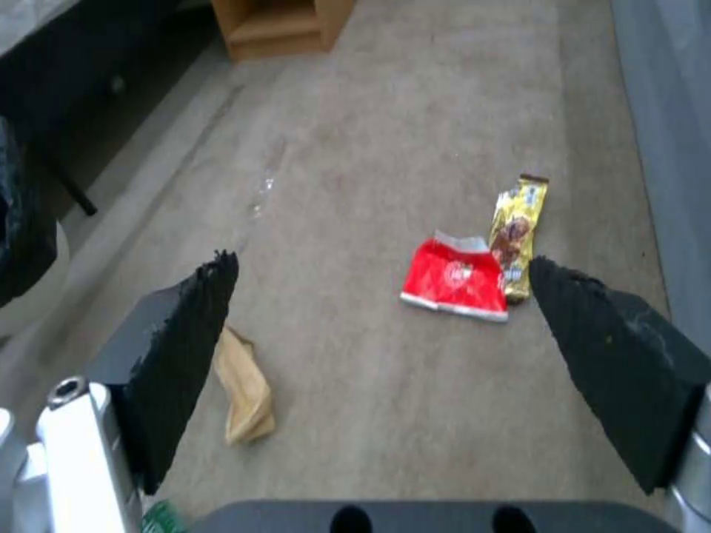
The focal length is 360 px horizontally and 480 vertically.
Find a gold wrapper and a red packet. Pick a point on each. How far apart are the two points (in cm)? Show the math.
Gold wrapper: at (519, 206), depth ~ 63.3 cm
Red packet: at (455, 276), depth ~ 57.9 cm
Gap in the image plane ~ 15.8 cm
Depth gap = 63.3 - 57.9 = 5.4 cm
Total distance = sqrt(gap in the image plane**2 + depth gap**2) = sqrt(15.8**2 + 5.4**2) = 16.7 cm
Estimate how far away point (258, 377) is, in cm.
51.5
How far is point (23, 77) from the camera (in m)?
0.825
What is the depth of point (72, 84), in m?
0.924
